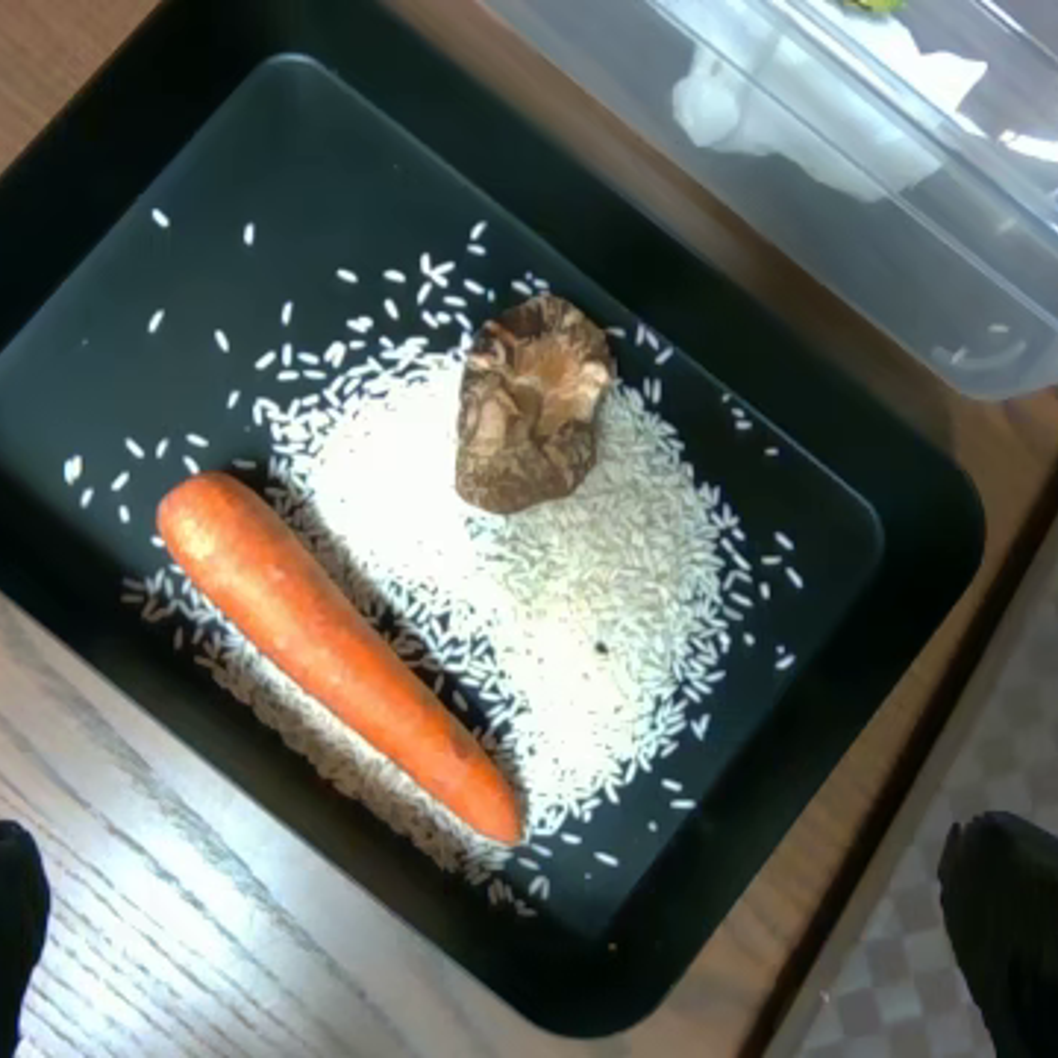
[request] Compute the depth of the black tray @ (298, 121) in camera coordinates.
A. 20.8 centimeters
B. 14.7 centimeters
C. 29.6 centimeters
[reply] C. 29.6 centimeters
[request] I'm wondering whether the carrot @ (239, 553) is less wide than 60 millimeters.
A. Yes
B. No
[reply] A. Yes
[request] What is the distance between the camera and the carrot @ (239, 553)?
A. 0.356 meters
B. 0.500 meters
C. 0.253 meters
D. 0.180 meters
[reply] C. 0.253 meters
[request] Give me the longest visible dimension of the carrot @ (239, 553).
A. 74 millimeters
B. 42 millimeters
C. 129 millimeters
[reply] C. 129 millimeters
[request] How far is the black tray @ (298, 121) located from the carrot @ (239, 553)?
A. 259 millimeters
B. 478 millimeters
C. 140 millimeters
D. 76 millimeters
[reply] C. 140 millimeters
